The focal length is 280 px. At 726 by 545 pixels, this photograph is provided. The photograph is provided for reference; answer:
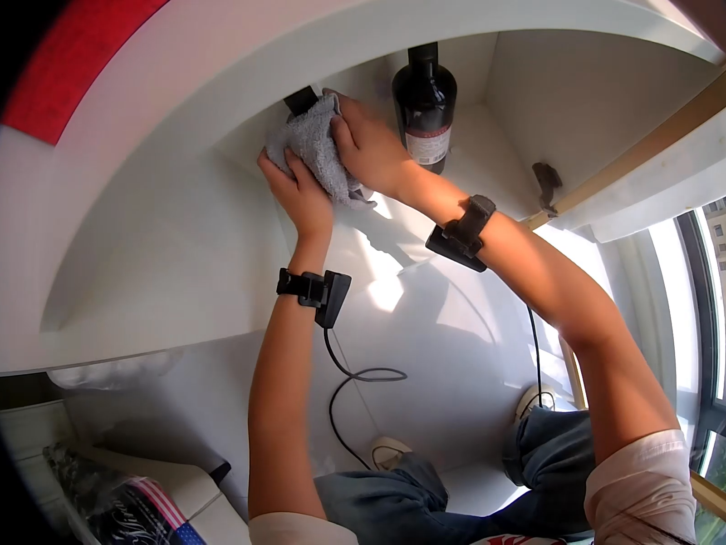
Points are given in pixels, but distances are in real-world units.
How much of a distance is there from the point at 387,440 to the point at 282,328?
37.0 cm

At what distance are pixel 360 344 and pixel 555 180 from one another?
46.7 centimetres

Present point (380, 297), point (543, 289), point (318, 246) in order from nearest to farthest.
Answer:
point (543, 289)
point (318, 246)
point (380, 297)

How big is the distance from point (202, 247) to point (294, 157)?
0.660ft

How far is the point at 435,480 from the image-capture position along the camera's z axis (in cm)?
41.0

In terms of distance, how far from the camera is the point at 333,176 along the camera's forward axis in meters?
0.259

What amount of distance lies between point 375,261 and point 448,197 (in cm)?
33.5

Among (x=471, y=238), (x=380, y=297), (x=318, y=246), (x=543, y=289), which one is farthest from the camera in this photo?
(x=380, y=297)

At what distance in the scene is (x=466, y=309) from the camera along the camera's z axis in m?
0.502

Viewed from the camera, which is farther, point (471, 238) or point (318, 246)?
point (318, 246)

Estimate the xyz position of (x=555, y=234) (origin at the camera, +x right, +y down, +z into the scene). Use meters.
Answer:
(0.395, -0.082, 0.475)

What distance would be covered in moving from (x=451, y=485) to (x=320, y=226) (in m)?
0.644

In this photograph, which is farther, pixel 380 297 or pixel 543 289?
pixel 380 297

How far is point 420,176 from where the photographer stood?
23.4cm

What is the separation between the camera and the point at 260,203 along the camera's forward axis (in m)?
0.412

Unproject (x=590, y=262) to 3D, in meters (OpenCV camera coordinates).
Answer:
(0.482, -0.023, 0.454)

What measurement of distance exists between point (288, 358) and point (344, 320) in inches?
11.60

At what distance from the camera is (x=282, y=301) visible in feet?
0.947

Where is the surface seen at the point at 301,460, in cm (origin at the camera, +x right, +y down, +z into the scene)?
(-6.4, 17.8, 22.0)

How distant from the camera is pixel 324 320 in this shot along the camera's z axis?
1.103ft

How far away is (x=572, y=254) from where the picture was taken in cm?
46.9

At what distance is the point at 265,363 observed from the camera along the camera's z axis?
0.265 metres
